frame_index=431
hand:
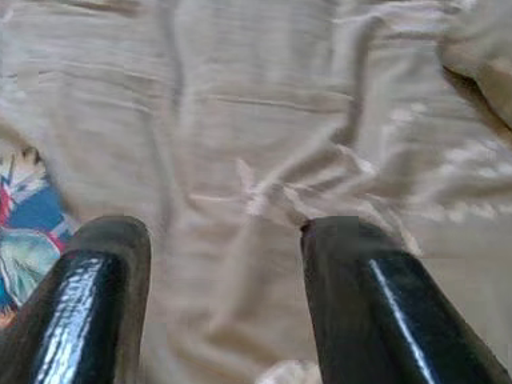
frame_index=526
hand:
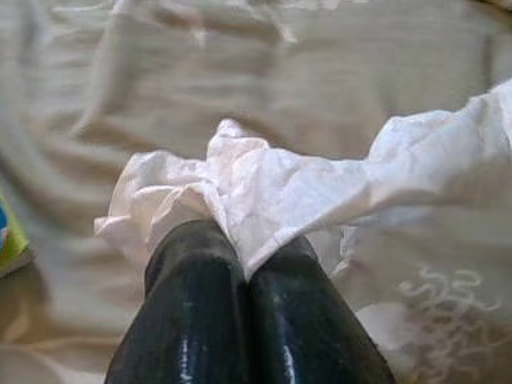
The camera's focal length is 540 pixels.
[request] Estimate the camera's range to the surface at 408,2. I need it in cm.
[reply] 35.2
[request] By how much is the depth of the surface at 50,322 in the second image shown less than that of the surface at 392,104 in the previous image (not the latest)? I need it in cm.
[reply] 18.9
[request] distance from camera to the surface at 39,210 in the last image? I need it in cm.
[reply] 24.1
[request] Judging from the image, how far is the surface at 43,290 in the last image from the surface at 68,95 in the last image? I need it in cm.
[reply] 10.7
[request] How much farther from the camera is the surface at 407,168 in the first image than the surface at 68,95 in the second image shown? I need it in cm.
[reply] 9.3
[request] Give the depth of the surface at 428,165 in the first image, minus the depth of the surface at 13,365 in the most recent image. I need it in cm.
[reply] 16.3
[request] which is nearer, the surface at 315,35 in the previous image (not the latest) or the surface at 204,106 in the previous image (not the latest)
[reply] surface at 204,106 in the previous image (not the latest)
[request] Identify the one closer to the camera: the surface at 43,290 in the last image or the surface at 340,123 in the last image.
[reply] surface at 43,290 in the last image
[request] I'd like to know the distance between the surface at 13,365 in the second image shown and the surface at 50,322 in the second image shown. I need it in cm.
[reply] 2.3
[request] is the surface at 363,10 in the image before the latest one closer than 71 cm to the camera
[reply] Yes
